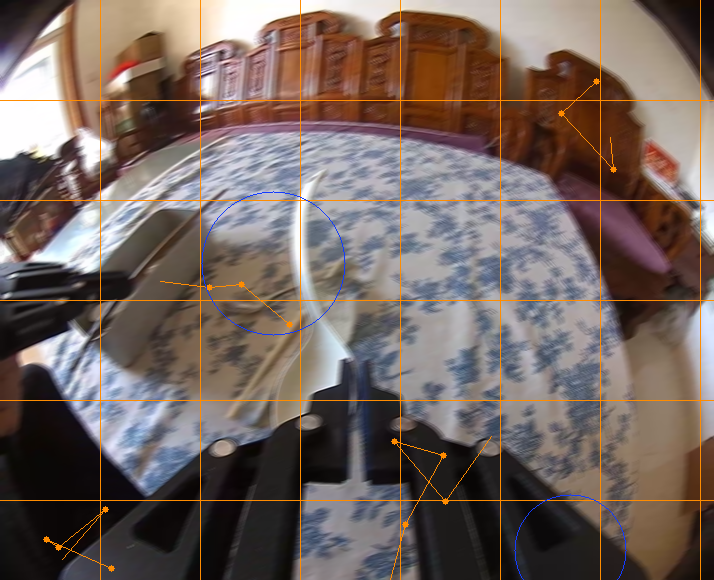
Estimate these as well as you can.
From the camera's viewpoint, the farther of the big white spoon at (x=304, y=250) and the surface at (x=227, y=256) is the surface at (x=227, y=256).
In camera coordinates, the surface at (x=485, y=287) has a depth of 278 mm.
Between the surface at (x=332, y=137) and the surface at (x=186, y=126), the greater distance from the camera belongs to the surface at (x=186, y=126).
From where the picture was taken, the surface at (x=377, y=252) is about 314 mm away.
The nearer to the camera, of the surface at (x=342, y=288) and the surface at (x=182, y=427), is the surface at (x=182, y=427).
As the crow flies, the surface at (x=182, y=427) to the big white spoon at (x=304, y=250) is 182 mm.
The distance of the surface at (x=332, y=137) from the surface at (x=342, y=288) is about 535 mm.
